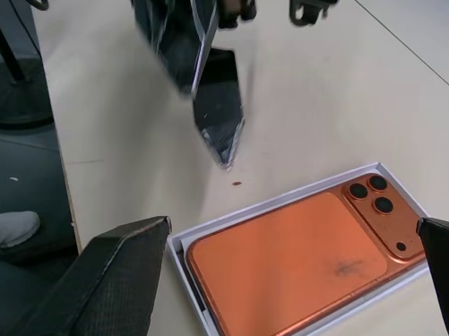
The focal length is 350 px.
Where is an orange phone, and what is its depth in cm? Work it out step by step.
Location: (274, 271)
Opposite edges: (284, 205), (336, 309)
Apparent size = √((336 - 284)² + (309 - 205)²) = 116 px
Real size ≈ 8.3 cm
Distance = focal length · real size / apparent size = 350 · 8.3 / 116 = 25.0 cm
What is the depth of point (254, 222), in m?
0.250
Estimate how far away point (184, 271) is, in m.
0.225
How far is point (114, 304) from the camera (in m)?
0.066
